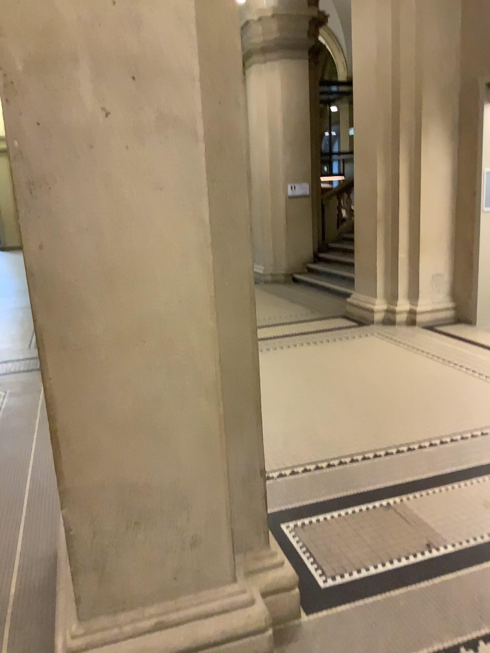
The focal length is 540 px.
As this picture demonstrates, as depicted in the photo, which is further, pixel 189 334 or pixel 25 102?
pixel 189 334

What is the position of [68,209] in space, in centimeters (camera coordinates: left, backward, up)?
(49, -152, 31)

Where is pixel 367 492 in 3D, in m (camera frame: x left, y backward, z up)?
(-0.67, -2.94, -0.94)

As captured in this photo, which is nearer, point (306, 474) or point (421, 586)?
point (421, 586)

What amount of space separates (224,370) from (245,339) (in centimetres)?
13

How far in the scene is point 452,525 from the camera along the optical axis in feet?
8.60

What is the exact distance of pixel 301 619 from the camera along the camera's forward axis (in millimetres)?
2066

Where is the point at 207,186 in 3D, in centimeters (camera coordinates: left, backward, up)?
(12, -174, 43)

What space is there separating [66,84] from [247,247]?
2.42 ft

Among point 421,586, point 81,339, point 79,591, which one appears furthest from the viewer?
point 421,586

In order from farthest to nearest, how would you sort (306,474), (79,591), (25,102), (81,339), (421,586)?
(306,474) → (421,586) → (79,591) → (81,339) → (25,102)

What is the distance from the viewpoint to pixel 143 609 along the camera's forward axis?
1812 mm

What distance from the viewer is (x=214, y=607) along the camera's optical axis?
1.87m

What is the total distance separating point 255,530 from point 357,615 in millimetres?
510

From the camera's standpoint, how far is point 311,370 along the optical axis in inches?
196

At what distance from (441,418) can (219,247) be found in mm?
2719

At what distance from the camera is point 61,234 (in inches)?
60.3

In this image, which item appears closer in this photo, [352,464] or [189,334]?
[189,334]

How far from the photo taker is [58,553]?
5.92 feet

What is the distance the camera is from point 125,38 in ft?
4.86

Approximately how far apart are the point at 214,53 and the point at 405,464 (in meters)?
2.54

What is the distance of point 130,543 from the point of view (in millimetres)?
1770

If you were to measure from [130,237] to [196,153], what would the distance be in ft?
1.03
